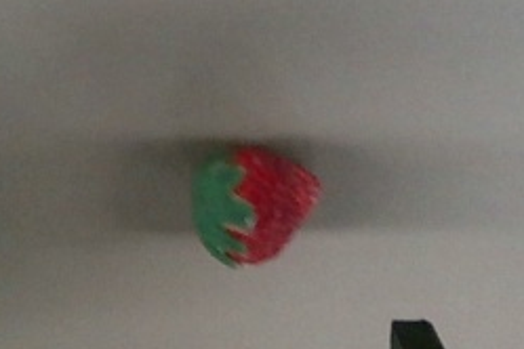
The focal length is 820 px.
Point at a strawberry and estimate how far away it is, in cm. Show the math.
Position in the image: (255, 198)
Edges: (212, 253), (276, 156)
Apparent size = √((276 - 212)² + (253 - 156)²) = 116 px
Physical size ≈ 3.0 cm
Depth = focal length · physical size / apparent size = 820 · 3.0 / 116 = 21.2 cm
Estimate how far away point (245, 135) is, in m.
0.224
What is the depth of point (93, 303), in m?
0.244
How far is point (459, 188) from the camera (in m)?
0.232
